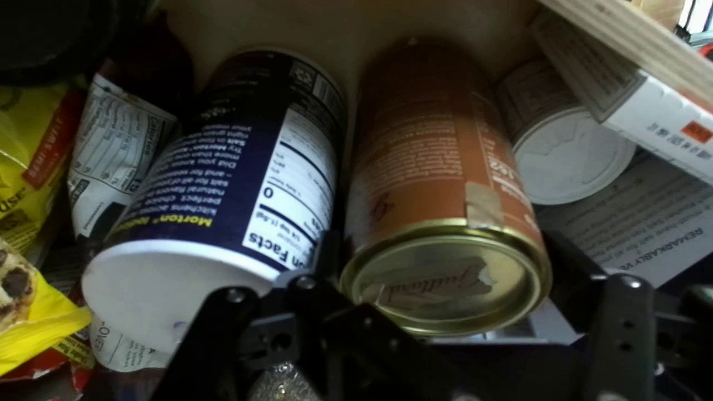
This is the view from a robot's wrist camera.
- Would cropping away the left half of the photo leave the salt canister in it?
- no
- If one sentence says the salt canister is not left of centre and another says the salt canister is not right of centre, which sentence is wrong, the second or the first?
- the first
